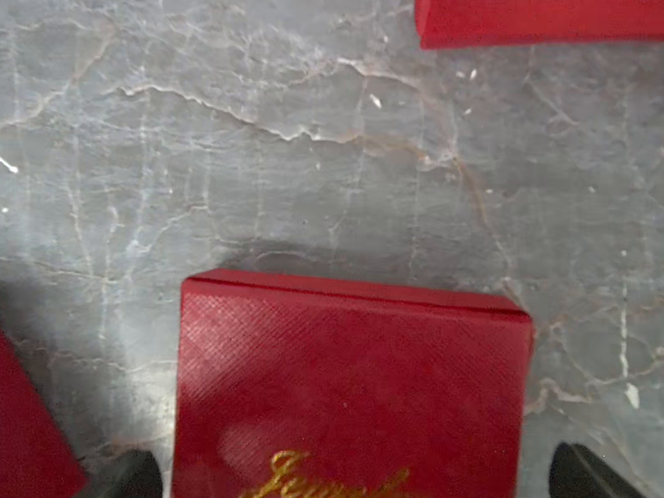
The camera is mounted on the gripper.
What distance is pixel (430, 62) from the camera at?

115 mm from the camera.

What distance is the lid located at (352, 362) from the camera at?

100 mm from the camera.

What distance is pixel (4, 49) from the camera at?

131 mm from the camera.

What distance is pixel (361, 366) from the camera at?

100 mm from the camera.

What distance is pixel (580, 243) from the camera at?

112 mm from the camera.

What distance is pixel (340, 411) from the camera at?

101 mm from the camera.

